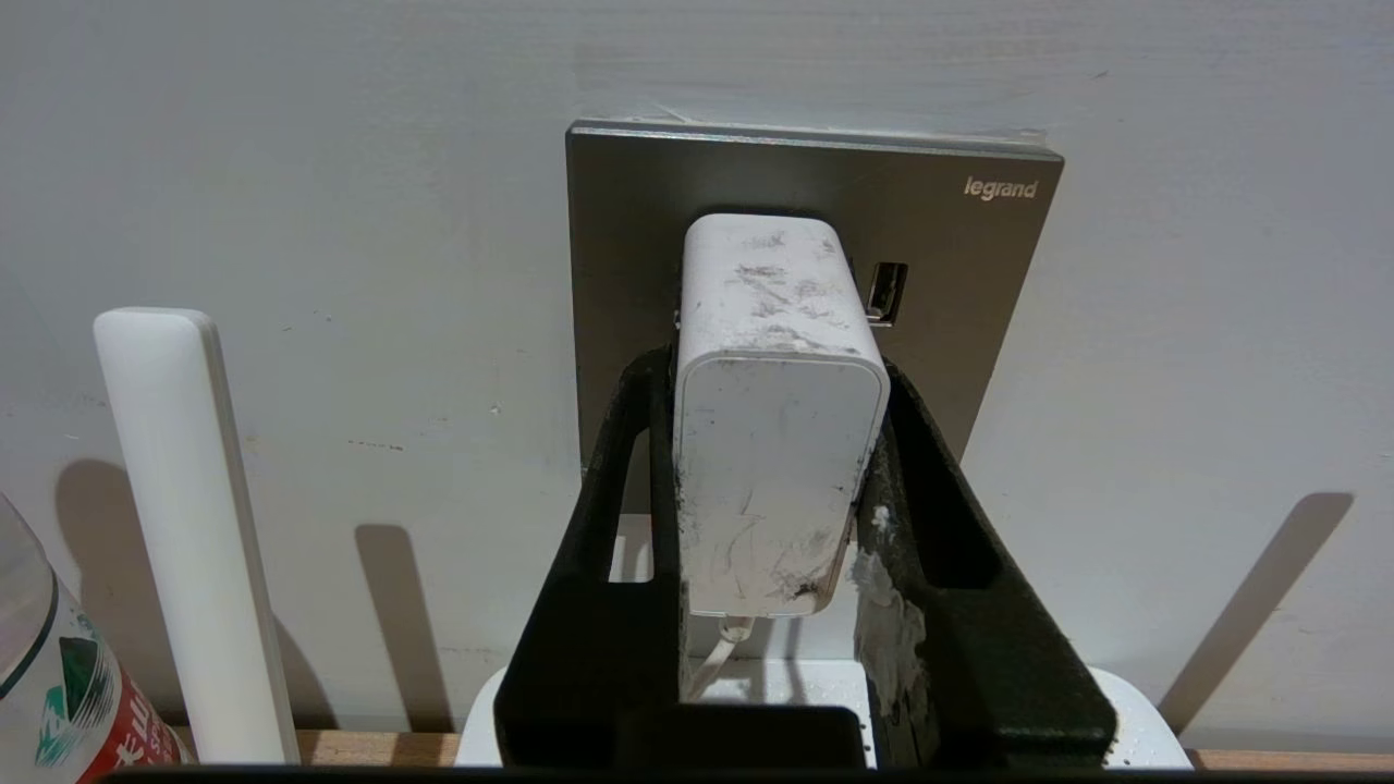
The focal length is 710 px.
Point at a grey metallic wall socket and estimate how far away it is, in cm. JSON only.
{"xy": [957, 273], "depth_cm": 14.3}
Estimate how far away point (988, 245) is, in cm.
14.0
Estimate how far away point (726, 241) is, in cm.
12.4
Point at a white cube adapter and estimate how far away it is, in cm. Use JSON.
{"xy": [777, 436], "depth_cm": 10.3}
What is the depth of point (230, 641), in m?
0.11
